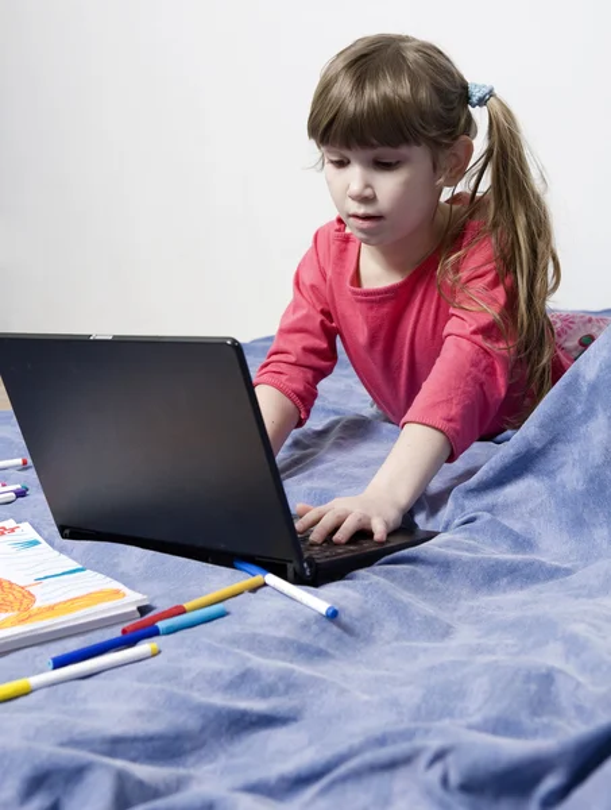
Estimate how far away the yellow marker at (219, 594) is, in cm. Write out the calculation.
Edge pixels: (184, 610), (263, 579)
True size across the view: about 6.9 cm
Size in pixels = sqrt((263 - 184)^2 + (610 - 579)^2) = 85 px
Focal length: about 1090 px
Distance from the camera = focal length * true size / size in pixels = 1090 * 6.9 / 85 = 88.5 cm
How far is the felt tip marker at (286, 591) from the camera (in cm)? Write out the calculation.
Edge pixels: (235, 560), (337, 616)
True size across the view: about 9.3 cm
Size in pixels = sqrt((337 - 235)^2 + (616 - 560)^2) = 116 px
Distance from the camera = focal length * true size / size in pixels = 1090 * 9.3 / 116 = 87.4 cm
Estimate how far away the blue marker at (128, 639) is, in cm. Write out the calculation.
Edge pixels: (50, 665), (226, 608)
True size across the view: about 13.9 cm
Size in pixels = sqrt((226 - 50)^2 + (665 - 608)^2) = 185 px
Distance from the camera = focal length * true size / size in pixels = 1090 * 13.9 / 185 = 81.9 cm
